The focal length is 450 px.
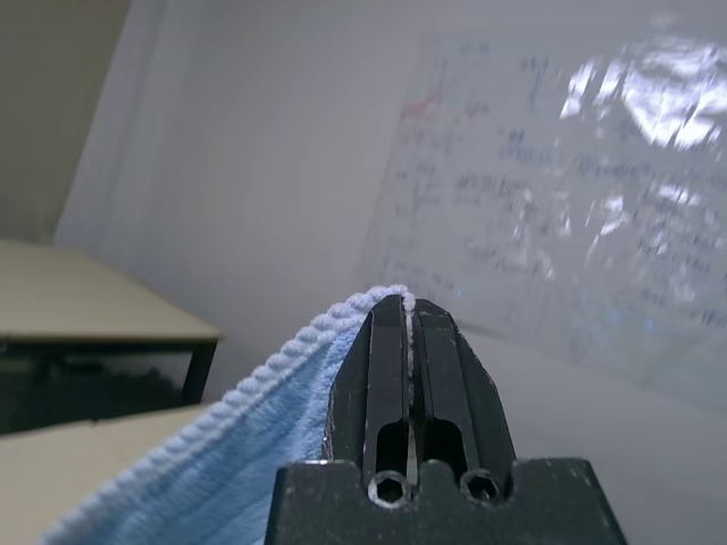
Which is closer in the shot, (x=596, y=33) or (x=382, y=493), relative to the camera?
(x=382, y=493)

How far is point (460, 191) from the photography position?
1.185 meters

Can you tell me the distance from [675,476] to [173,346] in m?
1.345

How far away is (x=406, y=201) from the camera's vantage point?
1272 mm

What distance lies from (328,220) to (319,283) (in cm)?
20.0

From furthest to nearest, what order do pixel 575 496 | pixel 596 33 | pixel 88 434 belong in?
1. pixel 596 33
2. pixel 88 434
3. pixel 575 496

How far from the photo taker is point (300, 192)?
1.501 meters

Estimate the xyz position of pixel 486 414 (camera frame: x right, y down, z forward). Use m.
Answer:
(0.024, 0.026, 0.081)

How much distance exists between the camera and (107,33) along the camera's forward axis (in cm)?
191.2

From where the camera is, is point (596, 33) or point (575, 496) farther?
point (596, 33)

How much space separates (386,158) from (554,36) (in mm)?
521

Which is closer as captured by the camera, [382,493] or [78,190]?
[382,493]

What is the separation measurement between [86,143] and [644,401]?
221.9 cm

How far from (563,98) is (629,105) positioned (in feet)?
0.469

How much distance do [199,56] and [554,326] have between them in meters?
1.744

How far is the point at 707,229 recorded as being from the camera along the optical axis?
0.892m

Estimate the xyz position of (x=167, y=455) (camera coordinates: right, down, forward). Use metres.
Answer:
(-0.056, 0.054, 0.132)

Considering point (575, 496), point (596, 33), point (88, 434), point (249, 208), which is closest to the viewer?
point (575, 496)

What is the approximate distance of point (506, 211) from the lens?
43.79 inches

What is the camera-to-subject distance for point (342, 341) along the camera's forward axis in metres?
0.134

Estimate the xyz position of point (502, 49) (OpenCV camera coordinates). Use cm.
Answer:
(38.0, -58.2, 115.5)

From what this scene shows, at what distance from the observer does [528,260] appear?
3.518 ft

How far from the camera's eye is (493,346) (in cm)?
110.2
